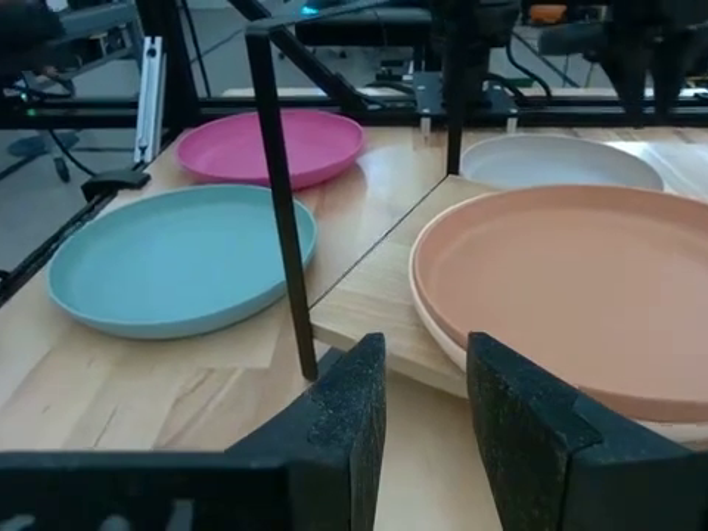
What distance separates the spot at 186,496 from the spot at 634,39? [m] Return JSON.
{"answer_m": 0.455}
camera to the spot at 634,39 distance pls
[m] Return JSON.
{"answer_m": 0.368}
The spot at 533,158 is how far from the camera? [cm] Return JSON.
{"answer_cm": 49.5}
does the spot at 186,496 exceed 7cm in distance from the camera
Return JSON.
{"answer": false}
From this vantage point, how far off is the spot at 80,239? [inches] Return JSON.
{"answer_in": 14.3}
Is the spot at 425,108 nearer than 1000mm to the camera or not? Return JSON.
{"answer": true}
